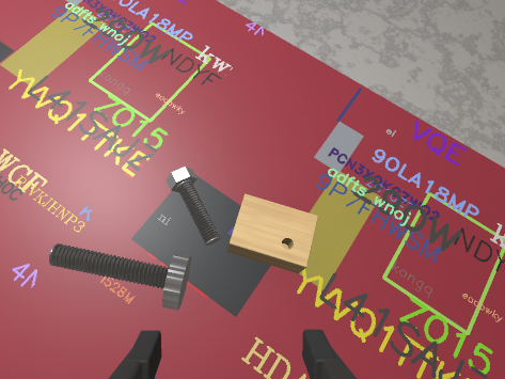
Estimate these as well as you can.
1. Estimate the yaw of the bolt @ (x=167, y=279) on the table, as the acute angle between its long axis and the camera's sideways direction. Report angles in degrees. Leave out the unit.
10
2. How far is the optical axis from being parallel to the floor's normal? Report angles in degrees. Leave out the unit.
24
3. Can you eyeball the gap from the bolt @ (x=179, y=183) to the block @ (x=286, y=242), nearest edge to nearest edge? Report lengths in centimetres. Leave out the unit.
1.0
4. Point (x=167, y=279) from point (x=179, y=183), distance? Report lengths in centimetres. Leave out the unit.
10.0
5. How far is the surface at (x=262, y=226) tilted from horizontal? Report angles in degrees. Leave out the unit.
0
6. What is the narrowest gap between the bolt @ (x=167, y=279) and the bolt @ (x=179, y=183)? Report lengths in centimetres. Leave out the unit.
1.9
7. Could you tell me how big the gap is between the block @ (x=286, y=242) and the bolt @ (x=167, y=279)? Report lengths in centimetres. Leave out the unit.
3.4
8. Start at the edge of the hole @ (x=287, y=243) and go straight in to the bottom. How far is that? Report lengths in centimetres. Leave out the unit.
2.0
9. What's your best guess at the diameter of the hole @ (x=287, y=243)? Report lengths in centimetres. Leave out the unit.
1.1
